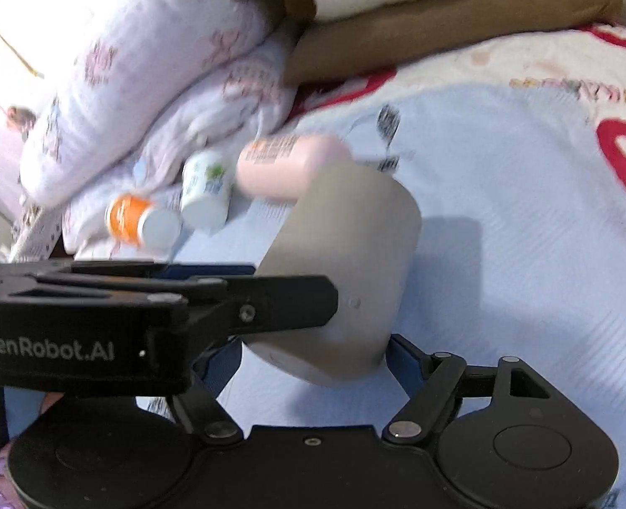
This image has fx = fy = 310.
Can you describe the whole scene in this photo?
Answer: A black robotic gripper reaches over a bed or similar surface spread with pale blue fabric. Several containers and cylindrical objects lie on it, including a pink one and small ones coloured white and orange. Behind them are bundled white printed fabric and a brown object.
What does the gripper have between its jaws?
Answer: A greyish-beige cylindrical object
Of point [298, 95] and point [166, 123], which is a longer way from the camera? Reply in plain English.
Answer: Point [298, 95].
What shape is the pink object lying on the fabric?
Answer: It is roughly cylindrical with rounded edges.
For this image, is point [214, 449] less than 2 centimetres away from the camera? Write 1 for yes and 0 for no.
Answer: 0
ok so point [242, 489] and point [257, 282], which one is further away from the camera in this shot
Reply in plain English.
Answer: The farther one is point [257, 282].
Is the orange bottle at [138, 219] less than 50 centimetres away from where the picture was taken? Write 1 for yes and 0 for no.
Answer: 1
